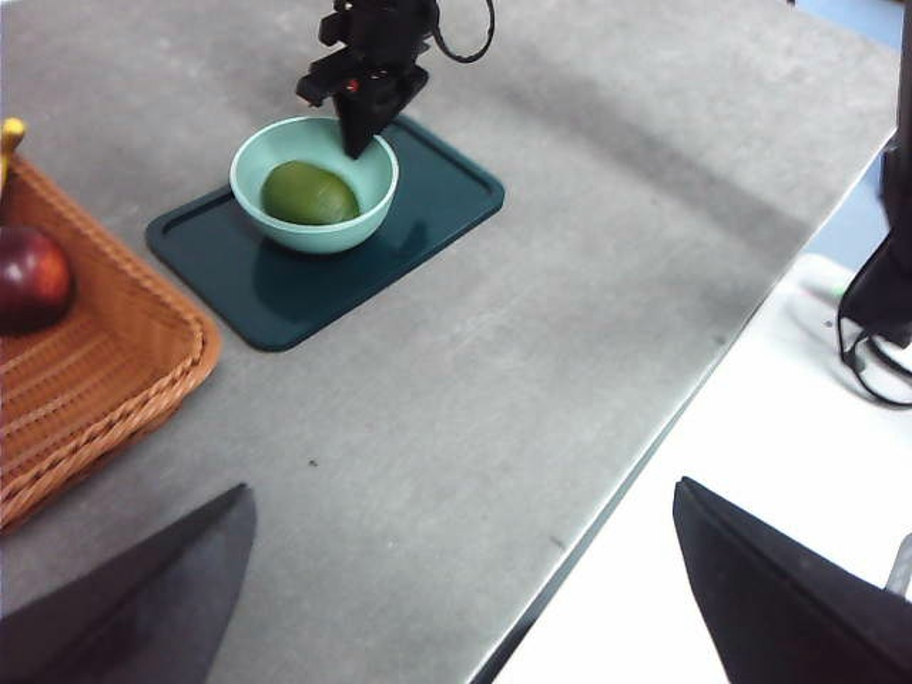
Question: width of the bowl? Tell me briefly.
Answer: It's about 5 inches across.

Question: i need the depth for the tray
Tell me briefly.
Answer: Its depth is about 22 inches.

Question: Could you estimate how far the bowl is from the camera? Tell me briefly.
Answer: Depth: 19 inches.

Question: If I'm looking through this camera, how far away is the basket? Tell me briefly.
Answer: Depth: 17 inches.

